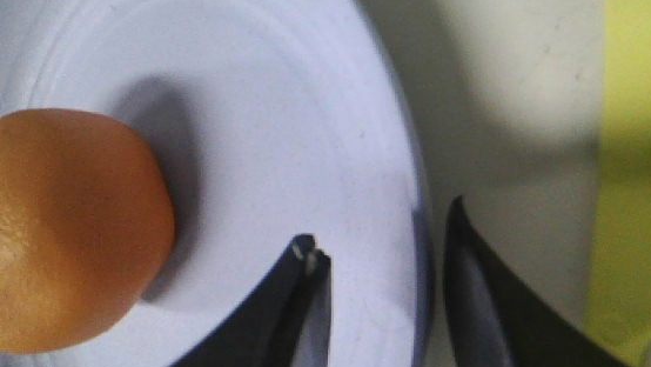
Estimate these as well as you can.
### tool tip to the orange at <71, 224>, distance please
9.1cm in a straight line.

